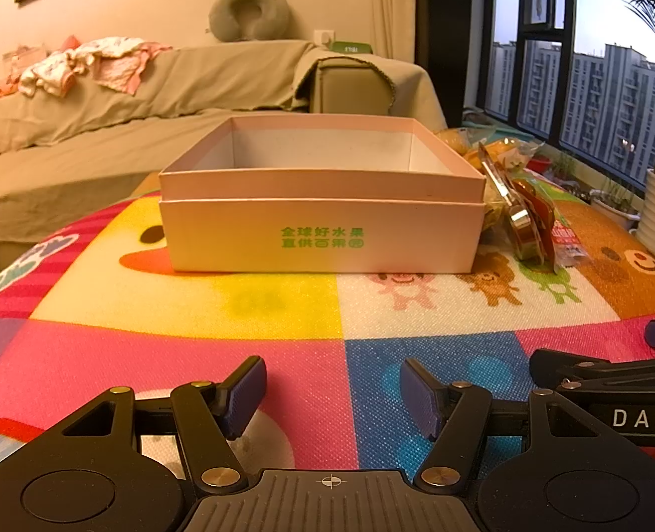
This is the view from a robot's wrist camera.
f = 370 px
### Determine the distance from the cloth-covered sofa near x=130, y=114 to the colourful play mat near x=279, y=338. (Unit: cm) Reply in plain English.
Going straight from the cloth-covered sofa near x=130, y=114 to the colourful play mat near x=279, y=338 covers 143.7 centimetres.

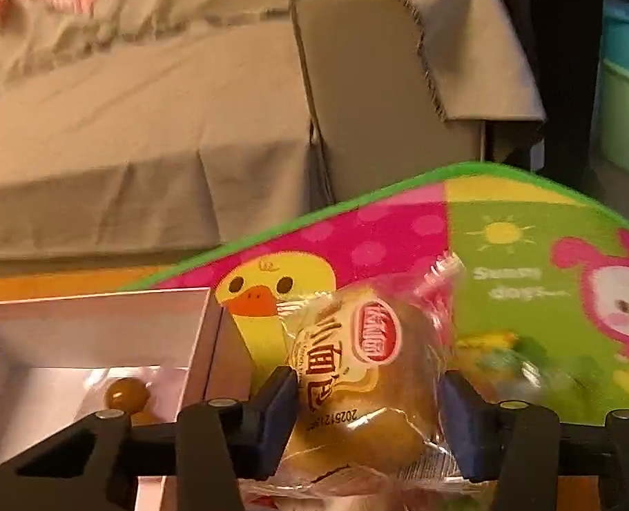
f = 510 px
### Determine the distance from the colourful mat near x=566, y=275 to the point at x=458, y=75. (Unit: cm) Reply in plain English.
Going straight from the colourful mat near x=566, y=275 to the point at x=458, y=75 covers 39.2 centimetres.

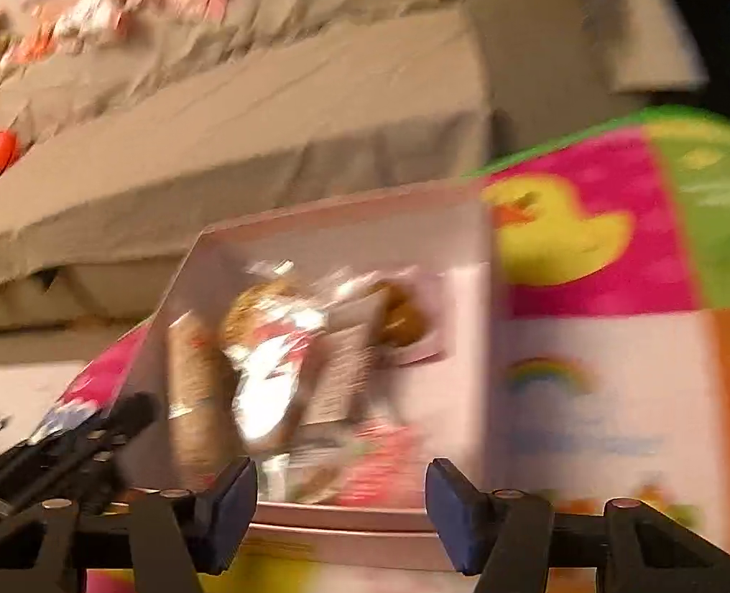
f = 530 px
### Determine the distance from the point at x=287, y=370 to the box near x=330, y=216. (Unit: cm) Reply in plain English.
Going straight from the point at x=287, y=370 to the box near x=330, y=216 covers 10.4 centimetres.

